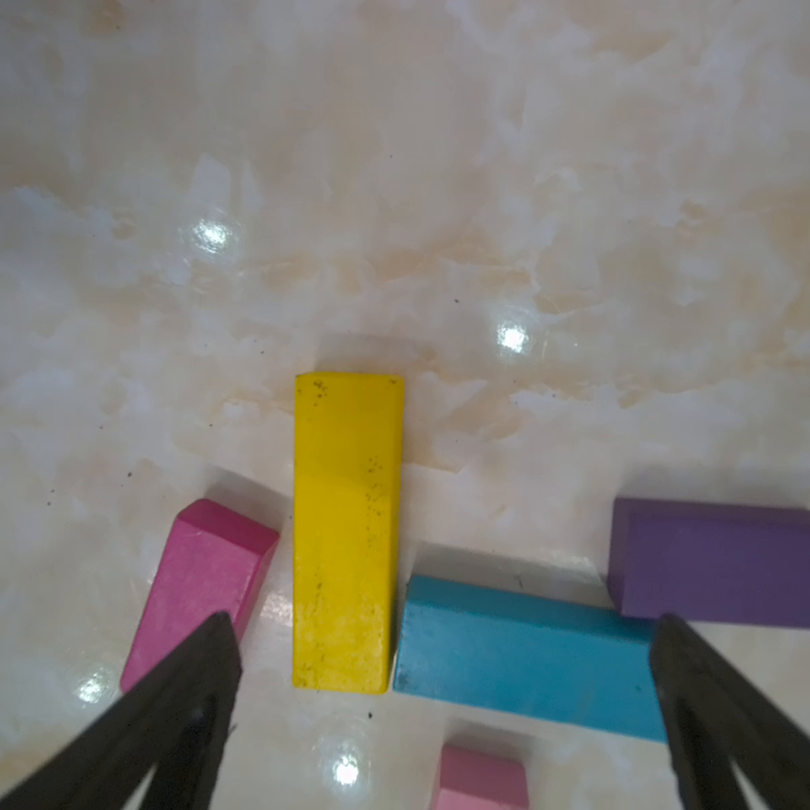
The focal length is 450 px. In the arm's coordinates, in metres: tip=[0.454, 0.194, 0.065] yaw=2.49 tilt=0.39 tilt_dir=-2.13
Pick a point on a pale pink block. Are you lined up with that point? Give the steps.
Pale pink block: at (481, 778)
Going straight down, the gripper lands at: (460, 544)
Gap right in the image ≈ 0.009 m
Gap up in the image ≈ -0.069 m
Image right, in the arm's axes = (cos(yaw), sin(yaw)) = (cos(2.49), sin(2.49)) = (-0.795, 0.606)
Image up, in the arm's axes = (-sin(yaw), cos(yaw)) = (-0.606, -0.795)
Move = gap right * image right + gap up * image up = 0.009 * (-0.795, 0.606) + (-0.069) * (-0.606, -0.795) = (0.035, 0.060) m
Goal = tip + move = (0.454, 0.194) + (0.035, 0.060) = (0.489, 0.254) m
Distance to move = sqrt(0.035^2 + 0.060^2) = 0.069 m
Lined up (within 0.02 m)? 0.069 >= 0.02, so no
